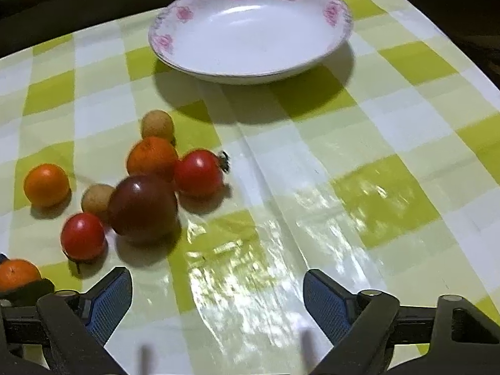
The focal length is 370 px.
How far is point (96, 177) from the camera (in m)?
0.257
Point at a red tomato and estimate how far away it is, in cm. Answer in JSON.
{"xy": [84, 233], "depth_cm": 20.4}
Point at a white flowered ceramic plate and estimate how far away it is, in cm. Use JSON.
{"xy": [257, 29], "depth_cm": 33.7}
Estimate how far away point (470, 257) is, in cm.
17.7
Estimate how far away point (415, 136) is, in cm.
23.7
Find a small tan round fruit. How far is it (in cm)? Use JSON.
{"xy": [156, 124], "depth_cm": 25.5}
